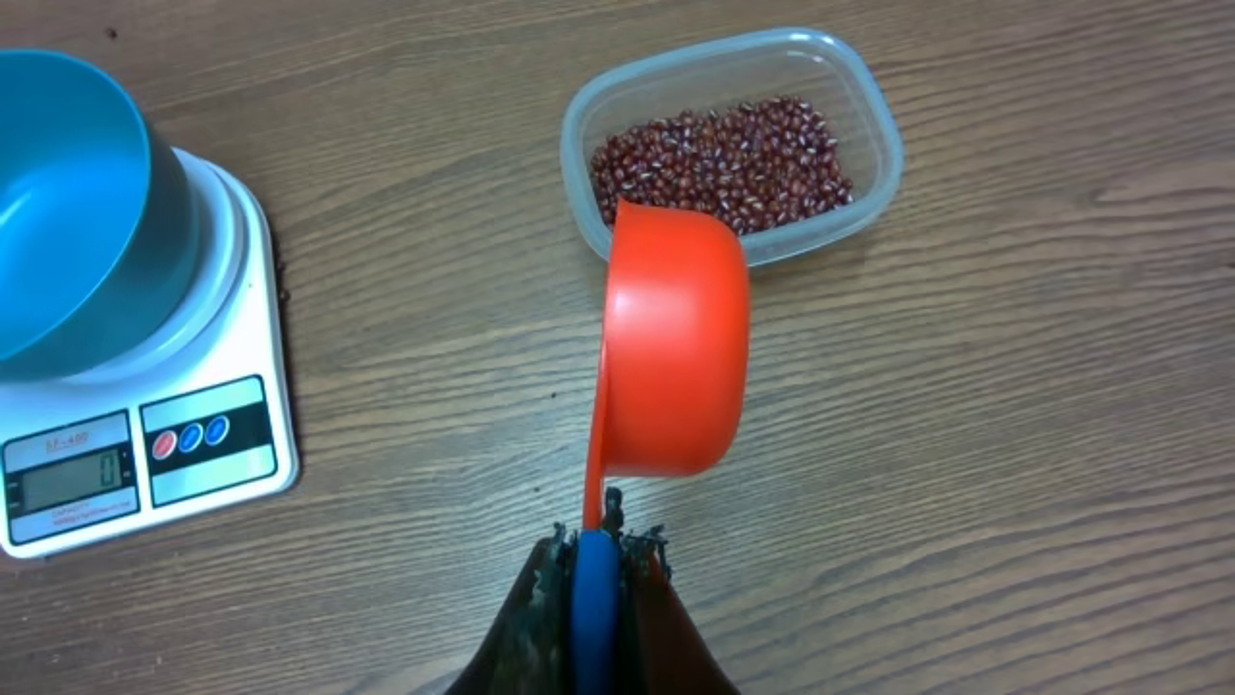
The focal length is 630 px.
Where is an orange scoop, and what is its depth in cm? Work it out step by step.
Position in the image: (676, 338)
Edges: (600, 365), (744, 380)
Span in pixels = √((744 − 600)² + (380 − 365)²) = 145 px
Real span ≈ 2.5 cm
Distance from the camera = focal length × real span ÷ span in pixels = 630 × 2.5 ÷ 145 = 10.9 cm
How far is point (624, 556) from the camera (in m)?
0.084
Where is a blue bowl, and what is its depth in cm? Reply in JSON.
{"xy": [101, 234], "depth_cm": 34.5}
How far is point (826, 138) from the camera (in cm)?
34.4
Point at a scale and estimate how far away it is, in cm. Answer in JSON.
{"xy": [147, 441], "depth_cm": 32.9}
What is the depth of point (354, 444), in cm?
34.3
